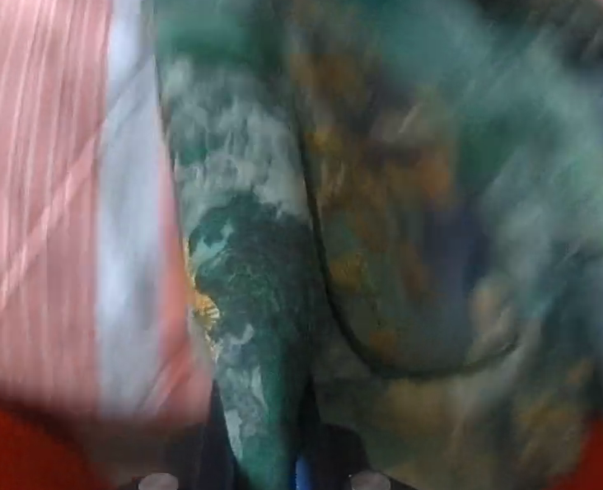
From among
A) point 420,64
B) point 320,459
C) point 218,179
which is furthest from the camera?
point 420,64

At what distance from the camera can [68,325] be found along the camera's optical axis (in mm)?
179

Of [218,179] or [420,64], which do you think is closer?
[218,179]

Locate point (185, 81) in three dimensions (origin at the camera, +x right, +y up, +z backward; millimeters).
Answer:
(-28, 40, -117)

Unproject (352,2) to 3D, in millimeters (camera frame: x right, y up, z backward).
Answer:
(17, 75, -144)

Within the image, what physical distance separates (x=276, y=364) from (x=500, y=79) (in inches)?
4.69

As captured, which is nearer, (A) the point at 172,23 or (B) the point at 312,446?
(B) the point at 312,446

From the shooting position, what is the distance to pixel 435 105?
0.476ft

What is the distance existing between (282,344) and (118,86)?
6.80 inches

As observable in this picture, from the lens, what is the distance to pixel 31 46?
0.201 metres

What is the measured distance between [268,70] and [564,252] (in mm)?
107

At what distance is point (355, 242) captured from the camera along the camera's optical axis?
0.441 ft

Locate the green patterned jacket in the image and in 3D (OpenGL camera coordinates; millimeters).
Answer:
[394,140], at (27, 30, -141)

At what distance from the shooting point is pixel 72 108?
20.2 centimetres

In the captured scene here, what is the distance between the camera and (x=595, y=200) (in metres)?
0.149

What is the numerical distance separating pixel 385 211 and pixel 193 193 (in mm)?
56

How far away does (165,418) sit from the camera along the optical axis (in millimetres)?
188

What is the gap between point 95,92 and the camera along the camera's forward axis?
0.209 meters
